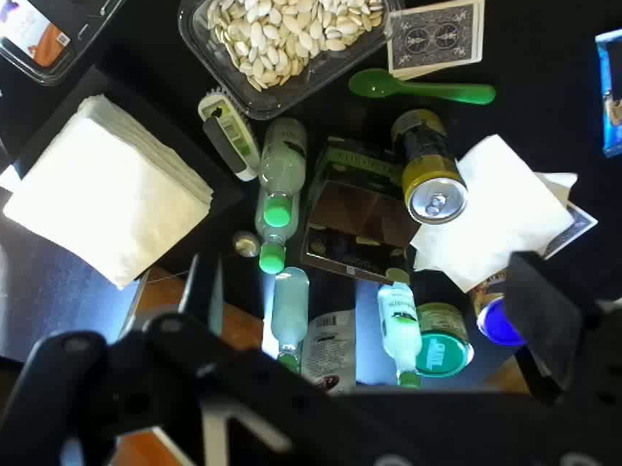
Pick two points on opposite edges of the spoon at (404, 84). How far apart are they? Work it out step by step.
Physical span ≈ 15.6 cm
Edge pixels: (348, 81), (495, 91)
Span in pixels = sqrt((495 - 348)^2 + (91 - 81)^2) = 147 px
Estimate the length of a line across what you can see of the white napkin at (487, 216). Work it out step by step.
Physical span ≈ 18.1 cm
Edge pixels: (428, 268), (535, 174)
Span in pixels = sqrt((535 - 428)^2 + (268 - 174)^2) = 142 px
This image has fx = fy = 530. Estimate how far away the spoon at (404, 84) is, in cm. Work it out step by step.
Depth = focal length * physical span / span in pixels = 530 * 15.6 / 147 = 56.2 cm
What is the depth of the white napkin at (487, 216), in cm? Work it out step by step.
Depth = focal length * physical span / span in pixels = 530 * 18.1 / 142 = 67.6 cm
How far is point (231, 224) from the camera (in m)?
0.71
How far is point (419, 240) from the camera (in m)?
0.69
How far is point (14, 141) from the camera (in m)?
0.67
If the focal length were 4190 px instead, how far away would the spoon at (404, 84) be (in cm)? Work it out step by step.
Depth = focal length * physical span / span in pixels = 4190 * 15.6 / 147 = 444.7 cm
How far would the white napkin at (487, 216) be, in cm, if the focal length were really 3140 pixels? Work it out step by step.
Depth = focal length * physical span / span in pixels = 3140 * 18.1 / 142 = 400.2 cm
